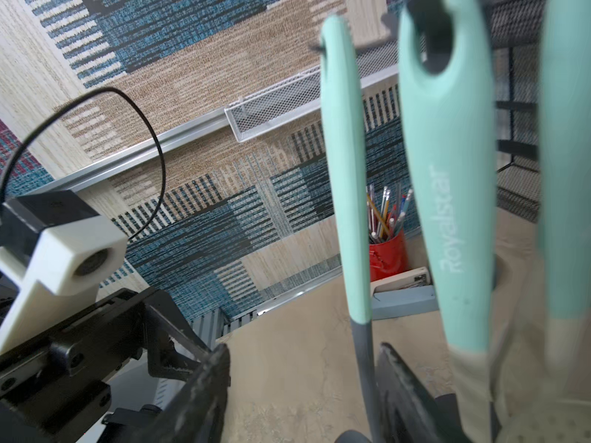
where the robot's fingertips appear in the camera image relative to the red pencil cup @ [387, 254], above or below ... Below.
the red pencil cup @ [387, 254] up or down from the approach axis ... Down.
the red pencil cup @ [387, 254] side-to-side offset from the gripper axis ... 0.150 metres to the right.
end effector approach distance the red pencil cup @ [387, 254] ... 0.320 metres.
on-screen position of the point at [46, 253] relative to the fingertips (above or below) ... Above.
